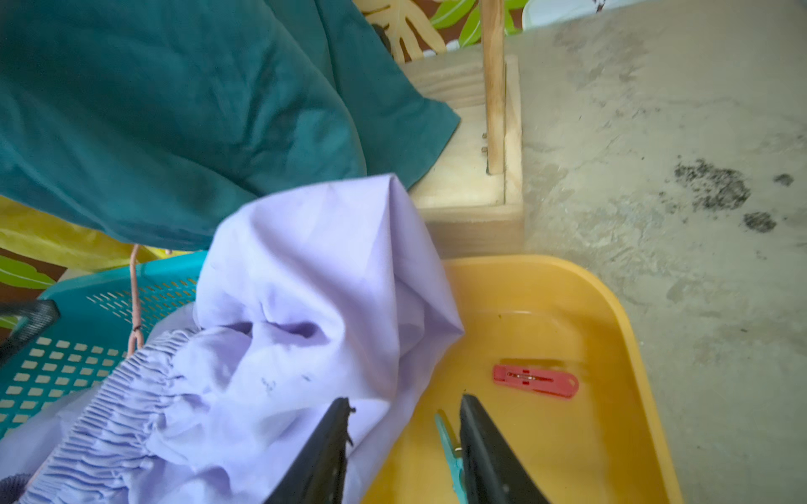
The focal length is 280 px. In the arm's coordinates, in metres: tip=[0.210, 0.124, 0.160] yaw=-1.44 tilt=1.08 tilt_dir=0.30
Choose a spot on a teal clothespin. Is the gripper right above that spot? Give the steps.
Teal clothespin: pixel (447, 446)
Going straight down, the gripper lands at: (462, 437)
Error right in the picture ≈ -0.011 m
Error up in the picture ≈ -0.006 m
Picture right, in the arm's axes = (cos(yaw), sin(yaw)) = (cos(-1.44), sin(-1.44)) = (0.130, -0.991)
Picture up, in the arm's axes = (-sin(yaw), cos(yaw)) = (0.991, 0.130)
Move = error right * picture right + error up * picture up = -0.011 * (0.130, -0.991) + (-0.006) * (0.991, 0.130) = (-0.007, 0.010) m
Goal = tip + move = (0.210, 0.124) + (-0.007, 0.010) = (0.203, 0.134) m
Length of the move = sqrt((-0.007)^2 + 0.010^2) = 0.012 m
Lined up (within 0.02 m)? 0.012 < 0.02, so yes
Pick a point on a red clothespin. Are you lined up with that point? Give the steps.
Red clothespin: pixel (535, 381)
Going straight down, the gripper lands at: (462, 437)
Error right in the picture ≈ 0.058 m
Error up in the picture ≈ 0.033 m
Picture right, in the arm's axes = (cos(yaw), sin(yaw)) = (cos(-1.44), sin(-1.44)) = (0.130, -0.991)
Picture up, in the arm's axes = (-sin(yaw), cos(yaw)) = (0.991, 0.130)
Move = error right * picture right + error up * picture up = 0.058 * (0.130, -0.991) + 0.033 * (0.991, 0.130) = (0.040, -0.053) m
Goal = tip + move = (0.210, 0.124) + (0.040, -0.053) = (0.250, 0.071) m
Length of the move = sqrt(0.040^2 + (-0.053)^2) = 0.066 m
Lined up (within 0.02 m)? 0.066 >= 0.02, so no
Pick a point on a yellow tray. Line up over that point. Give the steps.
Yellow tray: pixel (610, 305)
Going straight down, the gripper lands at: (462, 437)
Error right in the picture ≈ 0.103 m
Error up in the picture ≈ 0.060 m
Picture right, in the arm's axes = (cos(yaw), sin(yaw)) = (cos(-1.44), sin(-1.44)) = (0.130, -0.991)
Picture up, in the arm's axes = (-sin(yaw), cos(yaw)) = (0.991, 0.130)
Move = error right * picture right + error up * picture up = 0.103 * (0.130, -0.991) + 0.060 * (0.991, 0.130) = (0.073, -0.094) m
Goal = tip + move = (0.210, 0.124) + (0.073, -0.094) = (0.283, 0.030) m
Length of the move = sqrt(0.073^2 + (-0.094)^2) = 0.119 m
Lined up before the move (within 0.02 m)? 0.119 >= 0.02, so no
